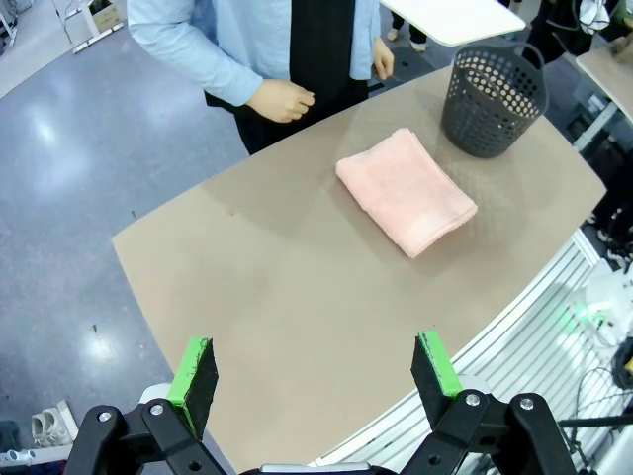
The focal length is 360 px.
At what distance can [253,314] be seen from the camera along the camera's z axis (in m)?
0.65

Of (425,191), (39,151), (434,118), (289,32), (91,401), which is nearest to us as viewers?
(289,32)

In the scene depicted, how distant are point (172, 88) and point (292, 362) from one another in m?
2.08

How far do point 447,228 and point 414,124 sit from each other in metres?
0.33

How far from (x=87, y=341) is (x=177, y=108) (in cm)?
143.5

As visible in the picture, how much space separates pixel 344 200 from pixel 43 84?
2.94 meters

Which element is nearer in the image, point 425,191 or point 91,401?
point 425,191

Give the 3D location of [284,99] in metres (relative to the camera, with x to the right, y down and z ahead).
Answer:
(-0.062, -0.284, 0.670)

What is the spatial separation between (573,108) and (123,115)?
3205 millimetres

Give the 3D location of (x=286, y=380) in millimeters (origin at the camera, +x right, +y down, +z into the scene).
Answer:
(-52, 245, 608)

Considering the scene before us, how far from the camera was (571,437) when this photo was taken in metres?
0.67

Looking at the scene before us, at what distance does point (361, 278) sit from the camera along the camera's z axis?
688 millimetres

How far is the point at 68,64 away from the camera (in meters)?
2.21

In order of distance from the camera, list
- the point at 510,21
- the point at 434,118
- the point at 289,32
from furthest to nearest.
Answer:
1. the point at 510,21
2. the point at 434,118
3. the point at 289,32

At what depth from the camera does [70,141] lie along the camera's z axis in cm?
189.1

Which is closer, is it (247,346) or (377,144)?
(247,346)

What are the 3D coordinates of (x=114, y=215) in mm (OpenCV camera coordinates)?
(-1070, -149, 1699)

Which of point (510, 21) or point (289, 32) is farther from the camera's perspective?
point (510, 21)

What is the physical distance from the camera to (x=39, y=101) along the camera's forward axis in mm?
2043

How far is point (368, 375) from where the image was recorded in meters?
0.62

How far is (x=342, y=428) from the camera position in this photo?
57.7 centimetres

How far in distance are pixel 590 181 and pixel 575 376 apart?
0.56 meters

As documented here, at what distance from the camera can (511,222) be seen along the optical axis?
29.67 inches
